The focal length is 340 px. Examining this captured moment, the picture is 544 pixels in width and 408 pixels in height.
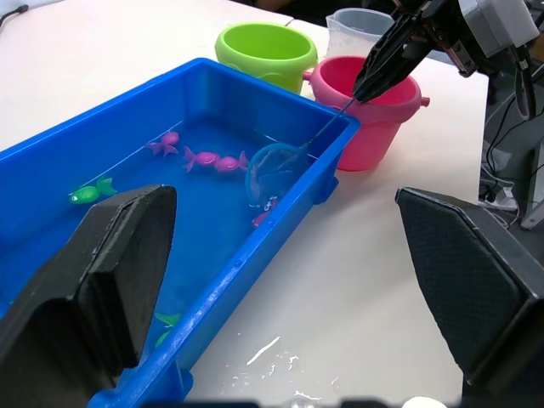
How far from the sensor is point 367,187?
0.356m

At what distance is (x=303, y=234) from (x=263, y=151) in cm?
9.6

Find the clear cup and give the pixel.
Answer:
[357,22]

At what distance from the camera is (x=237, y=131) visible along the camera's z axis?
15.03 inches

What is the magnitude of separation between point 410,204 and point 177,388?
16.3 cm

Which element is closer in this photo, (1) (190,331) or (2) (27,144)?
(1) (190,331)

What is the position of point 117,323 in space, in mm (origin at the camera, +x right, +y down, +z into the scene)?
(-29, 23, 63)

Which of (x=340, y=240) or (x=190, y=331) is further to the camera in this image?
(x=340, y=240)

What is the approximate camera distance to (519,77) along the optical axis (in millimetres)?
231

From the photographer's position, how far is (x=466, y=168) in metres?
0.404

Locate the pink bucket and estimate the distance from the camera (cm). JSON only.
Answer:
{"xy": [374, 111], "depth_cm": 29.1}

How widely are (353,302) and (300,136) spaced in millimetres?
168

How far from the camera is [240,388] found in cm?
21.2

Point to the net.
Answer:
(274, 172)

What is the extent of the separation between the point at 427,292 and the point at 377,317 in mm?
190

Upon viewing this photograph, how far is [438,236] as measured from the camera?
0.079 metres

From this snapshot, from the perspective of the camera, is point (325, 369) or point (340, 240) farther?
point (340, 240)

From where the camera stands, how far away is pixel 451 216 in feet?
0.241

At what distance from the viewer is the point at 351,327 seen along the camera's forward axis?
0.821 feet

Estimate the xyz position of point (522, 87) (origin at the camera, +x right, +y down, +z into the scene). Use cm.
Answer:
(17.8, -8.2, 23.5)
